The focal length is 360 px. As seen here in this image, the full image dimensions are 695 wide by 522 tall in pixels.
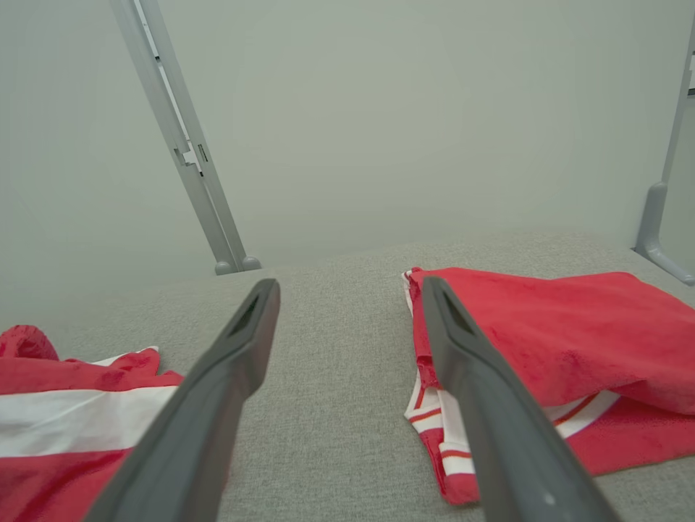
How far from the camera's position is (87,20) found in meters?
0.608

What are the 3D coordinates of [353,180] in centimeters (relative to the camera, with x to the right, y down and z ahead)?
(1.5, -16.9, 76.2)

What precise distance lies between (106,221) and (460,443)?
860 millimetres

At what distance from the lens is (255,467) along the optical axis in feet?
0.763

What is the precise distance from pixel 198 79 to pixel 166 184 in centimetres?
22.7

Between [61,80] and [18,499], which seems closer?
[18,499]

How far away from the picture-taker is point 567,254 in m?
0.401

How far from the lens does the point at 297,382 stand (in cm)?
28.8

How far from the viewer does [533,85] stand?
0.686 meters

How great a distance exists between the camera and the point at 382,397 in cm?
26.3

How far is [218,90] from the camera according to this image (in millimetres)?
670

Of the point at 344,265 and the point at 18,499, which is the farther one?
the point at 344,265

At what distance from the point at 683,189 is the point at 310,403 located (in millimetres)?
1028

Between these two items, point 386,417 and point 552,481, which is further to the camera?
point 386,417

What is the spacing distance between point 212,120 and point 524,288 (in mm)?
650

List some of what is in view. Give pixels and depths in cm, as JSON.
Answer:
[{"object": "garment", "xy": [18, 414], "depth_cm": 20.0}]

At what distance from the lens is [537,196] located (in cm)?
79.1

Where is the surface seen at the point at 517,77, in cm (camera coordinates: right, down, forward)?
(32.3, -34.8, 67.7)
